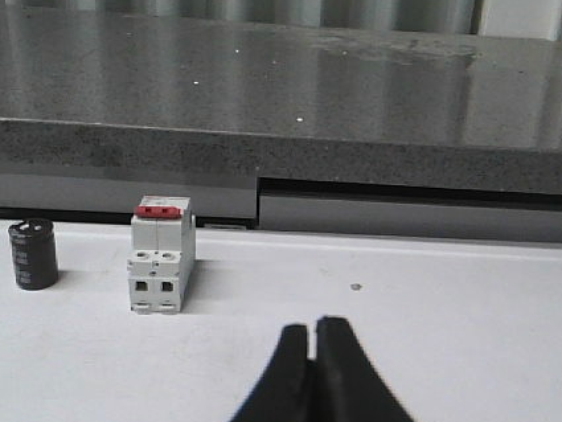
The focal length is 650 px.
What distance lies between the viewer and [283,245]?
22.62 inches

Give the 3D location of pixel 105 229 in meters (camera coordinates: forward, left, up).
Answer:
(0.591, 0.156, -0.016)

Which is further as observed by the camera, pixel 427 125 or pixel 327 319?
pixel 427 125

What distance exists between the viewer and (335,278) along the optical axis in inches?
20.73

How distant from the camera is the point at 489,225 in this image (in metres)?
0.594

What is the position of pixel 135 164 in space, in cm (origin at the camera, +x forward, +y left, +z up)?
(56.2, 12.4, 4.0)

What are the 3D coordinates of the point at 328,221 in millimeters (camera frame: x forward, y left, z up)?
(600, -44, -10)

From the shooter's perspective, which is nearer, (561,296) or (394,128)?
(561,296)

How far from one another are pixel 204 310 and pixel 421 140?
0.229 metres

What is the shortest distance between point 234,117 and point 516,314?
0.291 metres

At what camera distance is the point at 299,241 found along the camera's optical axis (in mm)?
584

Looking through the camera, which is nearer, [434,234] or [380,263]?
[380,263]

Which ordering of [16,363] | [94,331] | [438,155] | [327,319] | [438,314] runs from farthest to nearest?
1. [438,155]
2. [438,314]
3. [94,331]
4. [16,363]
5. [327,319]

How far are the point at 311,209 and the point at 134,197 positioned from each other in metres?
0.158

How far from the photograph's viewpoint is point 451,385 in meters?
0.413

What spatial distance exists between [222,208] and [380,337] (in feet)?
0.673

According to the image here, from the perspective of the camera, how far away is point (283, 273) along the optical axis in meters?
0.533

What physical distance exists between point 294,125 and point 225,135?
66mm

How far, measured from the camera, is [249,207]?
593mm

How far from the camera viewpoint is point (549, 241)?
59.8 centimetres

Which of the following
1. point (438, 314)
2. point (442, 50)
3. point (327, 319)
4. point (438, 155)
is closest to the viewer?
point (327, 319)

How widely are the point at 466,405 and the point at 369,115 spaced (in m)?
0.301

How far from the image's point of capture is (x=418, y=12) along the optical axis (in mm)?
1079
